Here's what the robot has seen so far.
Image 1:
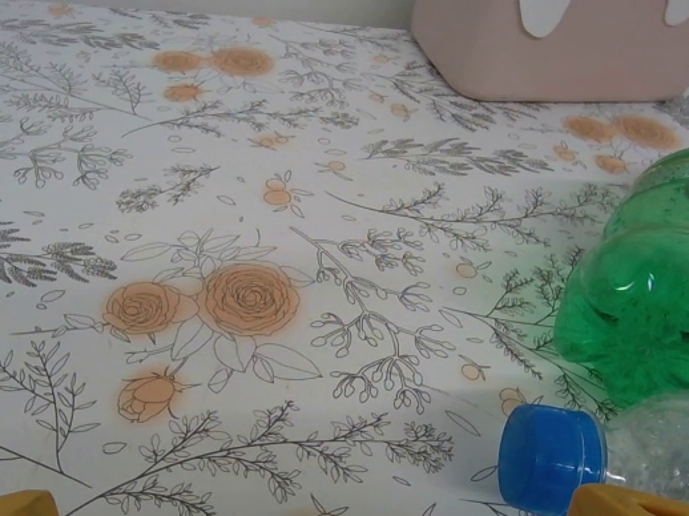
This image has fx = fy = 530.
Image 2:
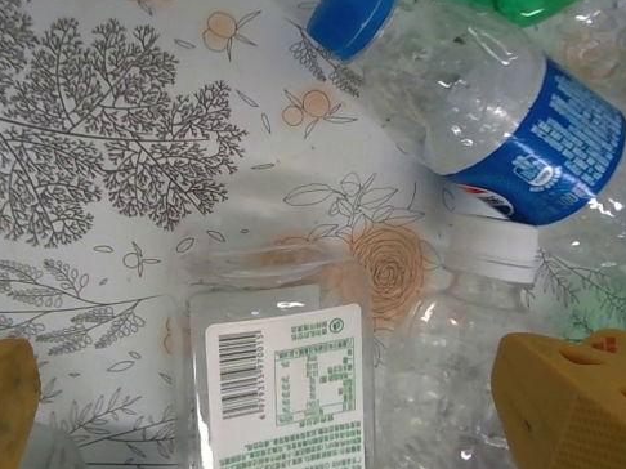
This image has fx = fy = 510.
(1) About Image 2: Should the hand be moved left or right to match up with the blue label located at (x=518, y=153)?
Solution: right
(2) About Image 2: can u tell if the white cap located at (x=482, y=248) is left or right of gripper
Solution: right
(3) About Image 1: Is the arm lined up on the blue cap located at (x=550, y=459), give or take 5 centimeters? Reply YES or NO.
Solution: NO
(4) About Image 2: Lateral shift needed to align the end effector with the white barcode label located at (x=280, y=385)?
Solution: 0.6 centimeters right
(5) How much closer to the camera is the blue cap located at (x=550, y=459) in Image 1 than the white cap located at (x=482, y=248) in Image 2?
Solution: 4.7 centimeters
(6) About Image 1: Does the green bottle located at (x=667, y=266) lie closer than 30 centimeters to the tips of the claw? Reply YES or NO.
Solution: YES
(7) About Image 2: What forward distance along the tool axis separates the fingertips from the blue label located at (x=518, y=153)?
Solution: 8.7 centimeters
